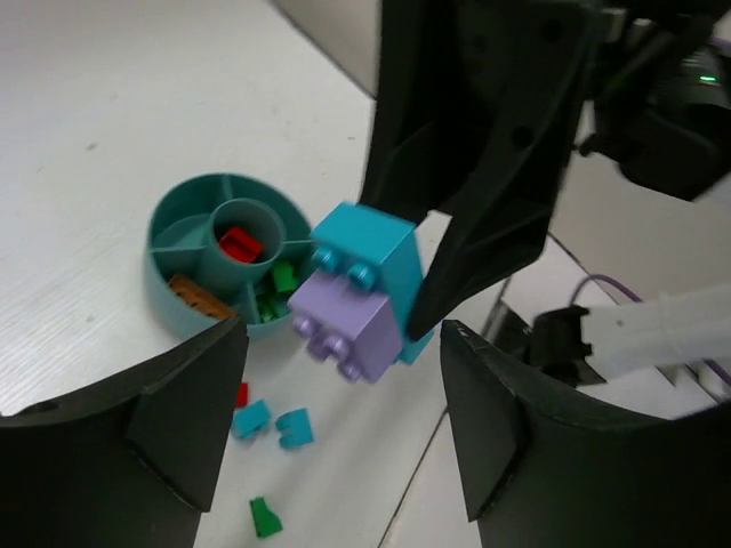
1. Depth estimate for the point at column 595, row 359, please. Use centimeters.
The depth is 44.8 centimeters.
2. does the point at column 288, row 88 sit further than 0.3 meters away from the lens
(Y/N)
Y
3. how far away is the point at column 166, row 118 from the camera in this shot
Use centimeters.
Roughly 51.8 centimeters from the viewpoint.
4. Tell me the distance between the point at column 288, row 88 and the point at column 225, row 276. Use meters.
About 0.373 meters.
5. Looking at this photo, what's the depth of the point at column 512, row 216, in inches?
Looks like 7.1 inches.
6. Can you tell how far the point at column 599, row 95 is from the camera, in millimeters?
Depth: 235 millimeters.
